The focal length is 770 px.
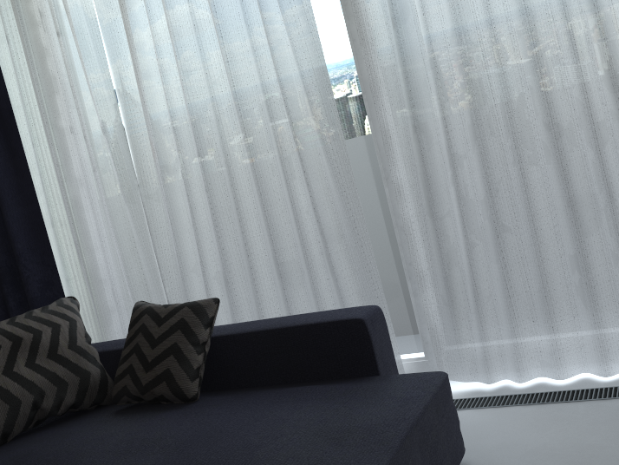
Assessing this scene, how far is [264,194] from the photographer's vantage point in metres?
3.39

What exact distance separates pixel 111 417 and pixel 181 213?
1132 millimetres

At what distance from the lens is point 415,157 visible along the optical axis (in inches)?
121

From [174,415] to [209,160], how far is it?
4.23 feet

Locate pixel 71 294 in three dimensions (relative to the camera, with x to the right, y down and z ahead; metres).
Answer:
(-1.24, 0.32, 4.03)

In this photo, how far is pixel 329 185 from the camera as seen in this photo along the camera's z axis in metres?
3.32

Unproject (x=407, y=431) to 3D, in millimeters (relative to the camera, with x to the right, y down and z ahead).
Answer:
(266, 534, 2105)

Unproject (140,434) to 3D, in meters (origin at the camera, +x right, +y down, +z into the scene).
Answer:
(-0.53, 0.64, 2.49)

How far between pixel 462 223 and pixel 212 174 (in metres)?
1.18

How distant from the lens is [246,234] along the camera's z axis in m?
3.50

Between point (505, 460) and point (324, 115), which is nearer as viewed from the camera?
point (505, 460)

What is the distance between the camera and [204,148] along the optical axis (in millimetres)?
3491

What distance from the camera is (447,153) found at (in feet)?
9.81

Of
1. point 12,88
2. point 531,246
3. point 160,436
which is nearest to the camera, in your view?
point 160,436

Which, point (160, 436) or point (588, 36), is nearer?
point (160, 436)

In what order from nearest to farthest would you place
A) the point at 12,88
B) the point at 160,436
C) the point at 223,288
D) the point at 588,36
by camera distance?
the point at 160,436 < the point at 588,36 < the point at 223,288 < the point at 12,88

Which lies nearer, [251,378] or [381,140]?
[251,378]

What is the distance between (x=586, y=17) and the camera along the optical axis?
8.87 feet

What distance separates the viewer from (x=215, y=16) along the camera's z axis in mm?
3310

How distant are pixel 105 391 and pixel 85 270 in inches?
41.1

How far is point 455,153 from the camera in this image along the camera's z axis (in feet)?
9.76

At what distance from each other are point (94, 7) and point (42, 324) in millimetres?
1563

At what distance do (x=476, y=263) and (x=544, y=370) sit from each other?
491 mm
